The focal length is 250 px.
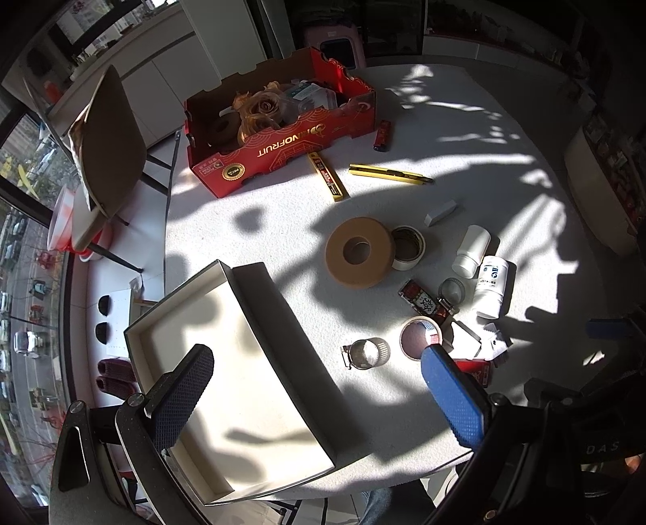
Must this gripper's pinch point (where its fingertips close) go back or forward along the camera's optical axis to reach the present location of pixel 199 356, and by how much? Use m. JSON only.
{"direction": "back", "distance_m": 0.037}

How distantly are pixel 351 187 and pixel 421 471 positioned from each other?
409 millimetres

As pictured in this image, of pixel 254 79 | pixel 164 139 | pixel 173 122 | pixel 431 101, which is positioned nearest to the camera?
pixel 254 79

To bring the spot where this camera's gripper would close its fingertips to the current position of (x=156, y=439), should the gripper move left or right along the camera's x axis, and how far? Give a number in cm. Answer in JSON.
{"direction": "left", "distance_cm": 5.1}

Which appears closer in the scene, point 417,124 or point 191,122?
point 191,122

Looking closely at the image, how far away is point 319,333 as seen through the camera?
11.39 inches

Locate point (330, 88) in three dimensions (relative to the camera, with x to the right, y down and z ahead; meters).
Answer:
(0.028, -0.380, 0.401)

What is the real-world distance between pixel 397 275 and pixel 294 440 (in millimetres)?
240

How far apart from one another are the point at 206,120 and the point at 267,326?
0.455 m

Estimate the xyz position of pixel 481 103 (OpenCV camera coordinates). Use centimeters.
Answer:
(46.4, -48.3, 45.4)

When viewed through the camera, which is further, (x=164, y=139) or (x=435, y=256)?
(x=164, y=139)

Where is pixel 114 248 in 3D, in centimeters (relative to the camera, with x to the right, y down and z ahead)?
(-111.9, -14.5, 103.4)

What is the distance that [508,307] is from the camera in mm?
273

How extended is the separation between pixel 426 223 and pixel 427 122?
0.925 ft

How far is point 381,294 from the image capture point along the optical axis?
299mm

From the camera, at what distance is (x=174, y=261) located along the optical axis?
34.3 centimetres

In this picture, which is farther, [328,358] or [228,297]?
[228,297]

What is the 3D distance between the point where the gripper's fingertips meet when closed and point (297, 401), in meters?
0.156

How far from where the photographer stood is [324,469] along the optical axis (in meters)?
0.223

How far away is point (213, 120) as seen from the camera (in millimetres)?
431

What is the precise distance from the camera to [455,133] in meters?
0.399

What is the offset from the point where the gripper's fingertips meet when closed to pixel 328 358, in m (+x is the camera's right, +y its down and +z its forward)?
(0.014, 0.063, 0.147)

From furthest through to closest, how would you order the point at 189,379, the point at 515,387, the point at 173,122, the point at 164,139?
the point at 164,139
the point at 173,122
the point at 515,387
the point at 189,379

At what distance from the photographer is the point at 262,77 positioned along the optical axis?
390 millimetres

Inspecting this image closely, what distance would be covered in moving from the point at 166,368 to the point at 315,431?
0.706ft

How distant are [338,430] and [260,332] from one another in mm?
150

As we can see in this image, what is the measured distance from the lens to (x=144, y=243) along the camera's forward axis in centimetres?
101.3
